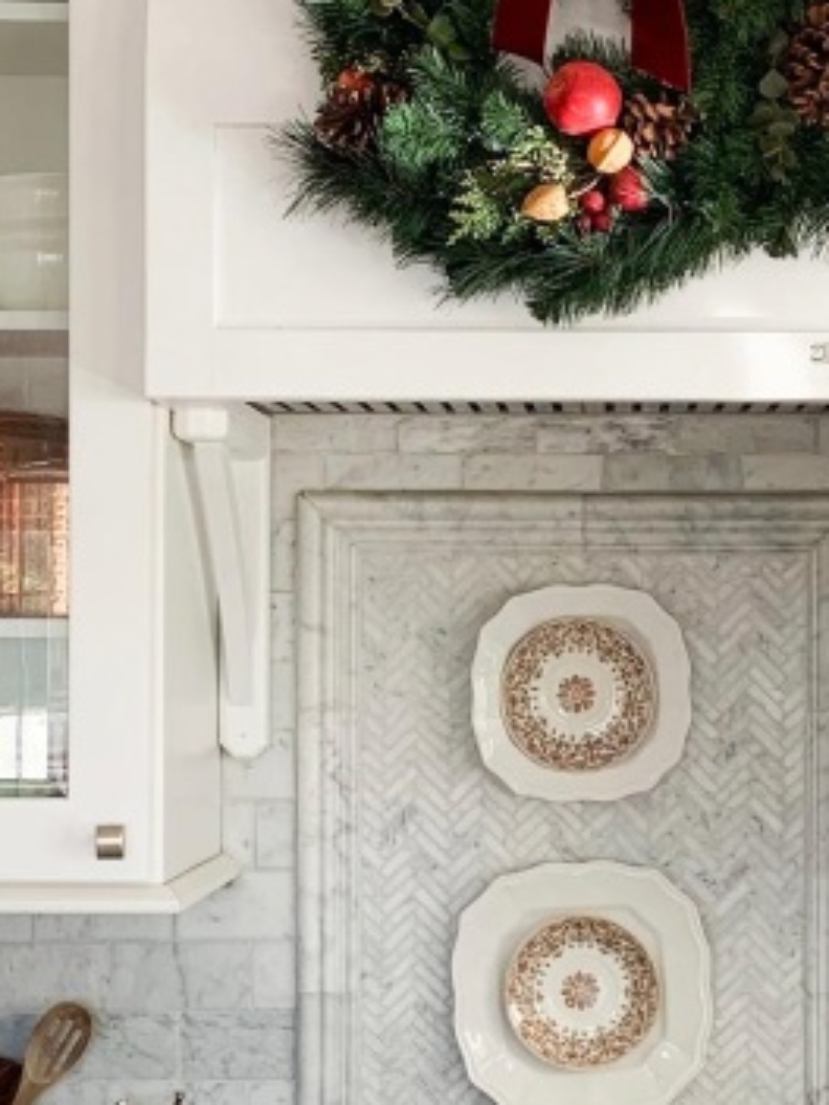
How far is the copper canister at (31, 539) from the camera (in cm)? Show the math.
Edge pixels: (35, 462), (34, 618)
Actual size ≈ 13.8 cm
Size in pixels = √((35 − 34)² + (618 − 462)²) = 156 px
Focal length ≈ 2330 px
Distance from the camera = focal length × actual size / size in pixels = 2330 × 13.8 / 156 = 206.1 cm
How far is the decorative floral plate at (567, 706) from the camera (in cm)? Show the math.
Edge pixels: (470, 693), (692, 693)
Actual size ≈ 23.1 cm
Size in pixels = 692 − 470 = 222 px
Distance from the camera = focal length × actual size / size in pixels = 2330 × 23.1 / 222 = 242.4 cm
